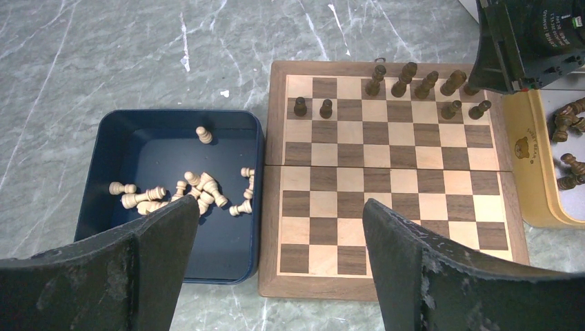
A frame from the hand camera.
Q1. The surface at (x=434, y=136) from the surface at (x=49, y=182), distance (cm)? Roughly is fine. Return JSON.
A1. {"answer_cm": 49}

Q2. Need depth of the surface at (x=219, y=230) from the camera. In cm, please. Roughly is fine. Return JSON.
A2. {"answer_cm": 35}

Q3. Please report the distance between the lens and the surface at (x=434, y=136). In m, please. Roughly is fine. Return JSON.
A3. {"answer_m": 0.35}

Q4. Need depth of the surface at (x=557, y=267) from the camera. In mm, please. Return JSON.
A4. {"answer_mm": 335}

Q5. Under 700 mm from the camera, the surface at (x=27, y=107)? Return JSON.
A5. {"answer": true}

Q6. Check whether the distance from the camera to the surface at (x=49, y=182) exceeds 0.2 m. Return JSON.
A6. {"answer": true}

